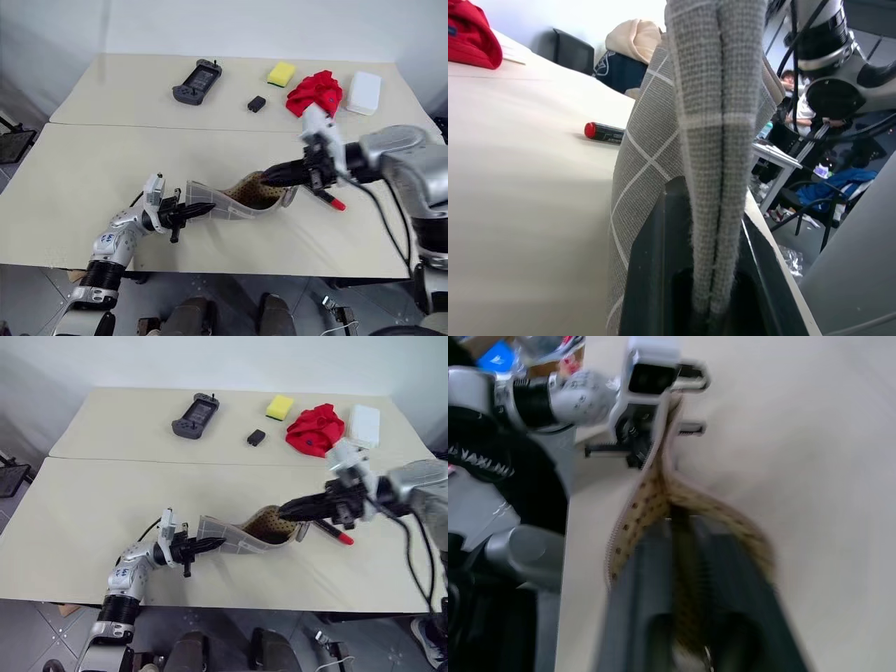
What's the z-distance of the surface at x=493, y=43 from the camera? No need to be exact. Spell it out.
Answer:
forty centimetres
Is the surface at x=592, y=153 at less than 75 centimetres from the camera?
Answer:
yes
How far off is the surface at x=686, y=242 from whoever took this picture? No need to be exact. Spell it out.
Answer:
six centimetres
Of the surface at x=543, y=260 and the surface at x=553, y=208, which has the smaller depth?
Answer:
the surface at x=543, y=260
